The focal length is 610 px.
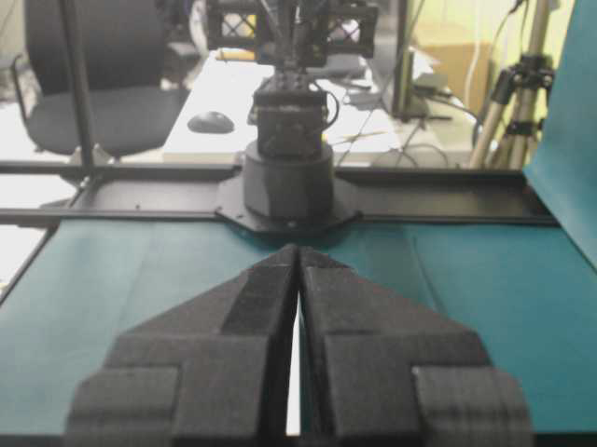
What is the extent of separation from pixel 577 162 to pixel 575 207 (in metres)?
0.06

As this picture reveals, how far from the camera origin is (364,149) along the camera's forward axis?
1250mm

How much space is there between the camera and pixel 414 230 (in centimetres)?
76.1

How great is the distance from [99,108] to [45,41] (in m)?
0.28

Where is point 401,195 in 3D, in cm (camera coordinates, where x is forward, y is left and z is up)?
(85.1, -15.0, 5.2)

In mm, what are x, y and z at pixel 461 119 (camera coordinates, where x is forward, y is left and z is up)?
(1461, -401, 272)

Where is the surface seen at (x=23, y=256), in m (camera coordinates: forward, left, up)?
(0.732, 0.327, -0.029)

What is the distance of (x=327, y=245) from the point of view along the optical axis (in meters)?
0.72

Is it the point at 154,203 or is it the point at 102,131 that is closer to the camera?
the point at 154,203

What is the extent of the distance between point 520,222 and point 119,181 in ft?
1.82

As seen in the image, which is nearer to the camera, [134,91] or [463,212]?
[463,212]

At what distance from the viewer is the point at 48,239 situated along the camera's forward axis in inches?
29.57

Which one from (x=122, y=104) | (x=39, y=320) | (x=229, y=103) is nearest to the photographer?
(x=39, y=320)

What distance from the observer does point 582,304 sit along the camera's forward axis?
2.079 feet

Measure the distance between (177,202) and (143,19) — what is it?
4.694 ft

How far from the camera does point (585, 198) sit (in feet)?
2.44

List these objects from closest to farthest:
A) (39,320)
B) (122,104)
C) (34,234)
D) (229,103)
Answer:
(39,320) → (34,234) → (229,103) → (122,104)

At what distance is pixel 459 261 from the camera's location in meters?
0.70

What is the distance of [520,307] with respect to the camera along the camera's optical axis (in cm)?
62.5

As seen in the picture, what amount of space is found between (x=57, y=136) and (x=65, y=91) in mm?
357

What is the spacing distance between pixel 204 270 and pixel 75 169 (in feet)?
1.11

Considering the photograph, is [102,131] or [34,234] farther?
[102,131]

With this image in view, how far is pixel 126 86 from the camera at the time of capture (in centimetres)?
210.9
